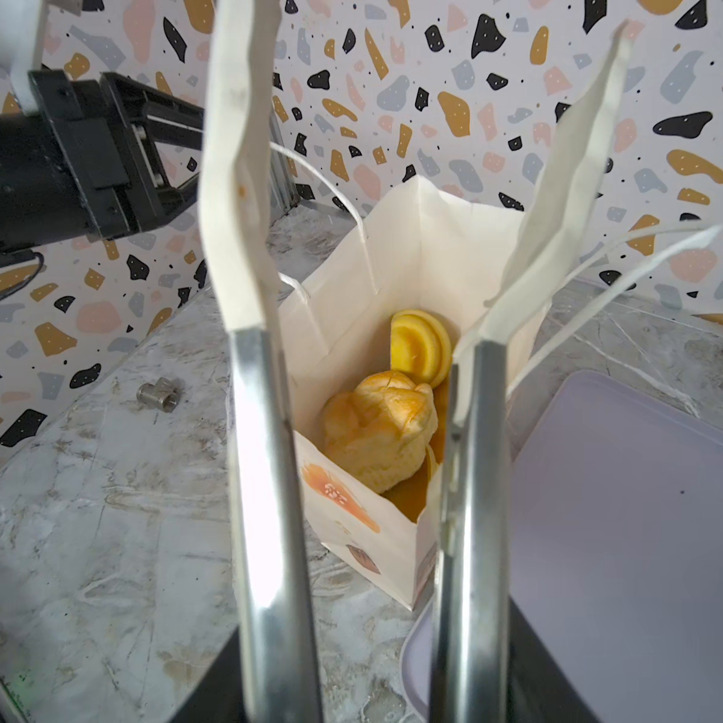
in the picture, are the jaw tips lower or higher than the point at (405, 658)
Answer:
higher
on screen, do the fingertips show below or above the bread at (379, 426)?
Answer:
below
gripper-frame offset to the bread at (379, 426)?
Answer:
right 0.001 m, down 0.074 m, forward 0.163 m
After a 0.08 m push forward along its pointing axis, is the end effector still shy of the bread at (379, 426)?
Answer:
yes
